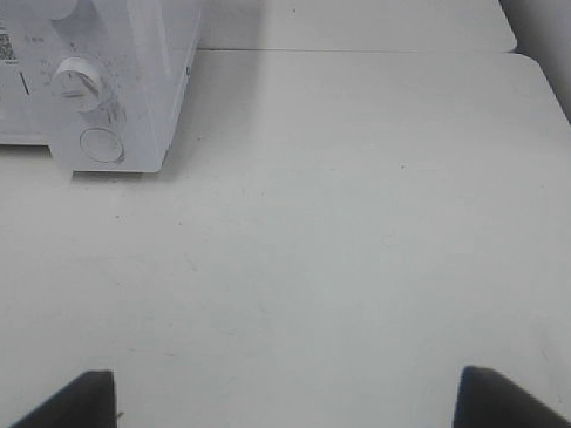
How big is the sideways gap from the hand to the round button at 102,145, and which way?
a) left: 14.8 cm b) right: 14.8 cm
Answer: a
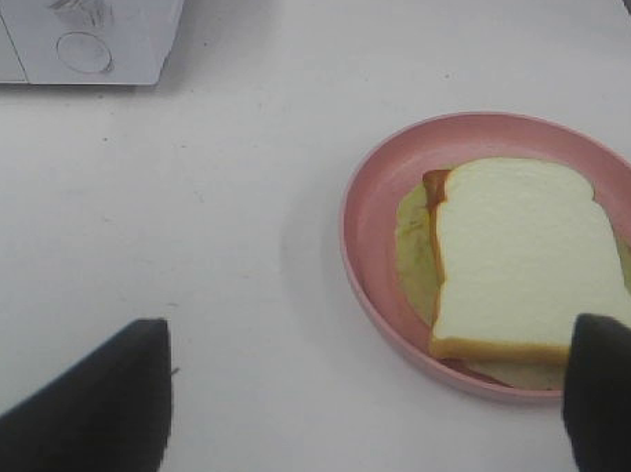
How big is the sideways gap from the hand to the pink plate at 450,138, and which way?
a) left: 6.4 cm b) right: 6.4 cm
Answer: b
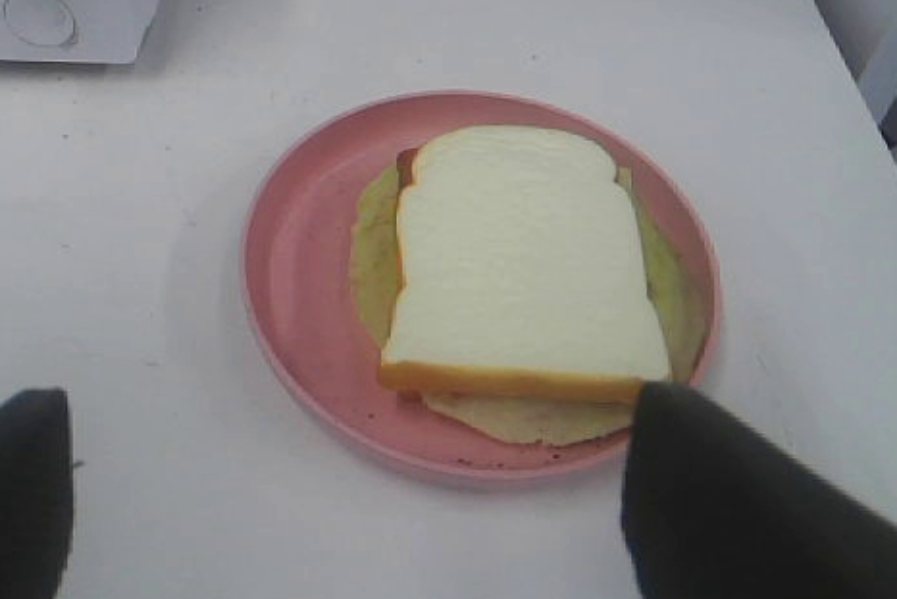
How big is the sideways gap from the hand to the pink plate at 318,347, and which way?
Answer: Left: 0.8 cm
